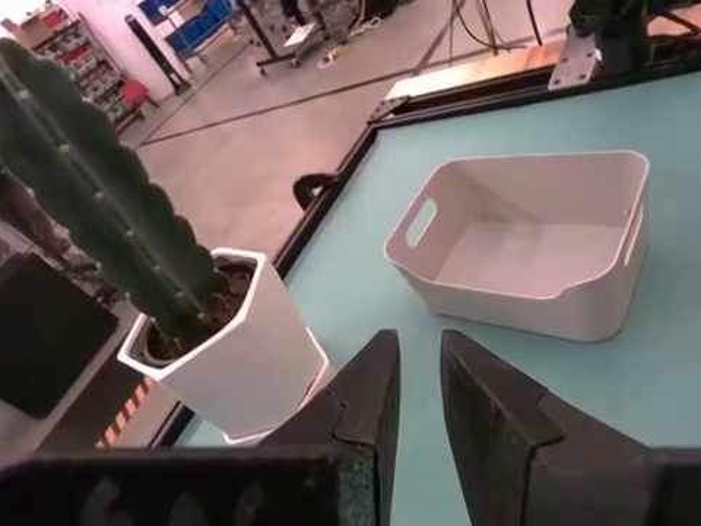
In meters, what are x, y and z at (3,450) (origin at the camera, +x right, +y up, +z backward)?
(-1.620, -0.880, -2.274)

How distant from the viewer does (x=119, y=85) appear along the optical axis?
5.370 meters

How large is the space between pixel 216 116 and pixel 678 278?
460.1 cm

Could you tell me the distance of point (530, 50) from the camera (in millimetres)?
709

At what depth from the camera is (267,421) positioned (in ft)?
1.342

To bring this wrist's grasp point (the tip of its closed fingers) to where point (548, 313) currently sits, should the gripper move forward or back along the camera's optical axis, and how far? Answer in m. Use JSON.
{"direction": "forward", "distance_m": 0.229}

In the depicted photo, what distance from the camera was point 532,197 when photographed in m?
0.439

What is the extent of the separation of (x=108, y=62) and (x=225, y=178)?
3.019m

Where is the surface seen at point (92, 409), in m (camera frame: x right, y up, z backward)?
(-1.139, -0.652, -2.139)

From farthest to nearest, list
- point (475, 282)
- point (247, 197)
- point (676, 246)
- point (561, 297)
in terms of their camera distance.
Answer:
point (247, 197)
point (475, 282)
point (676, 246)
point (561, 297)

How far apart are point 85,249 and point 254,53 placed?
5.632 m

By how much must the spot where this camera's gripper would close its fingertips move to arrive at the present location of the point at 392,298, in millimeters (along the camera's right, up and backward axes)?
(27, -17, -377)

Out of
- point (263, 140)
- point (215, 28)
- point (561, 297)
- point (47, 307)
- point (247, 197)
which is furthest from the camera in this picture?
point (215, 28)

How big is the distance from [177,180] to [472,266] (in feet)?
12.061

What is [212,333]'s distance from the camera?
0.373 m

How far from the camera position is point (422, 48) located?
3.311 metres

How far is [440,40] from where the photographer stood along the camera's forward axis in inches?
128.22

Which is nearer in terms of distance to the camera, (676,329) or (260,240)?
(676,329)

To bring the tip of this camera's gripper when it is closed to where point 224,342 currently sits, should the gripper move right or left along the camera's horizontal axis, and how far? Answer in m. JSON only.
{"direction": "left", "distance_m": 0.107}

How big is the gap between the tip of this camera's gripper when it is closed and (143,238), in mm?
266

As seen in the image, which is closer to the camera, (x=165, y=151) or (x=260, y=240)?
(x=260, y=240)

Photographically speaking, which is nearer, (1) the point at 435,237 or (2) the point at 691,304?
(2) the point at 691,304

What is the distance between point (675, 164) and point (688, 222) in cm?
8.0

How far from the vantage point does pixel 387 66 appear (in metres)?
3.384

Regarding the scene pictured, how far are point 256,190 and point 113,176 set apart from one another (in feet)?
9.021

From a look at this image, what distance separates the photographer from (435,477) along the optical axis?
33.7cm

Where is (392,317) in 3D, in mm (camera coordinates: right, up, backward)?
(42, -54, -467)
